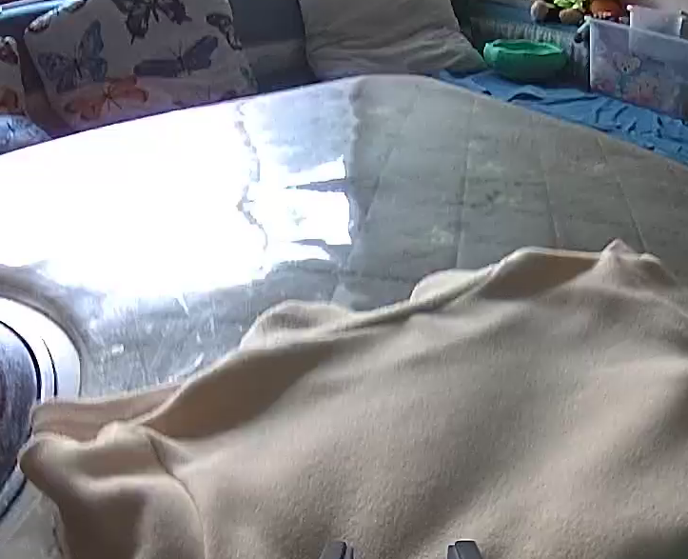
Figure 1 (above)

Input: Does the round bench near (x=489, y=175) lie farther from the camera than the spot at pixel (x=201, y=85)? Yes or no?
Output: no
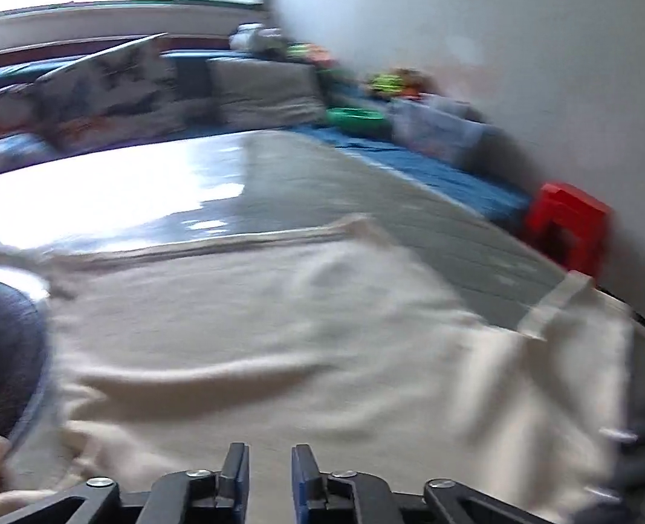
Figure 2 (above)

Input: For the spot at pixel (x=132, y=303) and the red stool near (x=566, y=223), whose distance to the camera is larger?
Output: red stool near (x=566, y=223)
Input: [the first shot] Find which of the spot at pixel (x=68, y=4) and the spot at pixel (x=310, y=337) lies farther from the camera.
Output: spot at pixel (x=68, y=4)
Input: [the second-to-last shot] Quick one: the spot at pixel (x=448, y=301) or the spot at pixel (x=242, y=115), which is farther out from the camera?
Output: spot at pixel (x=242, y=115)
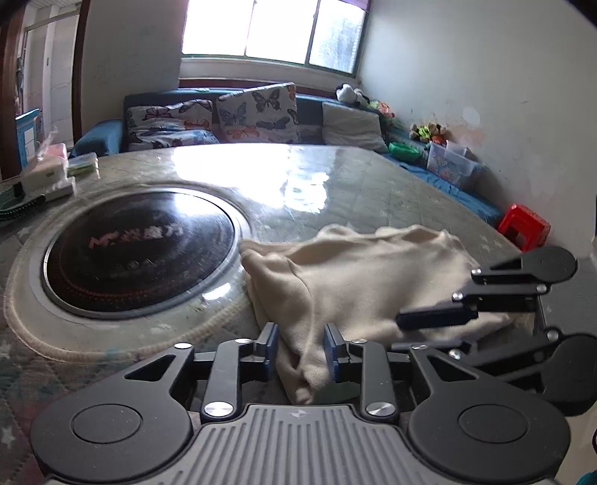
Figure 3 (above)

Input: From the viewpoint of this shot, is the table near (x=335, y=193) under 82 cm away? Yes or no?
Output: yes
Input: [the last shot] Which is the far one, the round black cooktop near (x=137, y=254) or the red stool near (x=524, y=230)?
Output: red stool
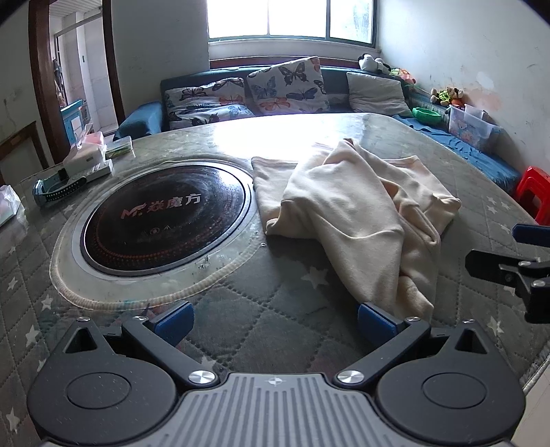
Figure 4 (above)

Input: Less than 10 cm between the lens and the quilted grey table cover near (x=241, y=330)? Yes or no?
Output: no
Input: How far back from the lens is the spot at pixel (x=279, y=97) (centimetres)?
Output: 173.2
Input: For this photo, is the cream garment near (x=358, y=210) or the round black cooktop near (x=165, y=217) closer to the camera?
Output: cream garment
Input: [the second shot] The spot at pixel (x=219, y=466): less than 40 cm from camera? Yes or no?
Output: yes
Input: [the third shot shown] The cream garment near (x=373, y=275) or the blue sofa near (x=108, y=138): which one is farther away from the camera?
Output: blue sofa
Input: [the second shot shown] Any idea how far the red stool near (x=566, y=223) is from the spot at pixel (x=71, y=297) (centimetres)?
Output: 176.2
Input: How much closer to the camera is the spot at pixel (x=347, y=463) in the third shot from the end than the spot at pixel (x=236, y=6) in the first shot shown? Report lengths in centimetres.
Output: 193.8
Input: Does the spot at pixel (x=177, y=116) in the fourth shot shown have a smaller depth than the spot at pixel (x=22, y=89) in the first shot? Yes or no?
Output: yes
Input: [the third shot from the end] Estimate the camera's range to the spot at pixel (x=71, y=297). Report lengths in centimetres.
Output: 25.9
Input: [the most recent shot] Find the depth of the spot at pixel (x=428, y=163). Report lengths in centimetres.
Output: 40.2
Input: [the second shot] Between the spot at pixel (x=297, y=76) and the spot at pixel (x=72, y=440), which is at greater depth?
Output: spot at pixel (x=297, y=76)
